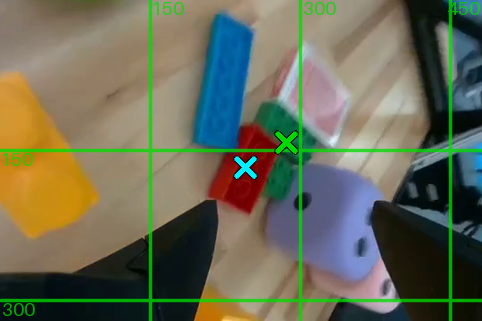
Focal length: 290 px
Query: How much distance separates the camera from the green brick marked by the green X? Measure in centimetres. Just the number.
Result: 25.0
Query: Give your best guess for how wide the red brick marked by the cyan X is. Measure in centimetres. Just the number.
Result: 3.7
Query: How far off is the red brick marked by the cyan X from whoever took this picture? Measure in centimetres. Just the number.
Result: 21.9
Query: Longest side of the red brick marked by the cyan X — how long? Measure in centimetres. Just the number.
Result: 6.3
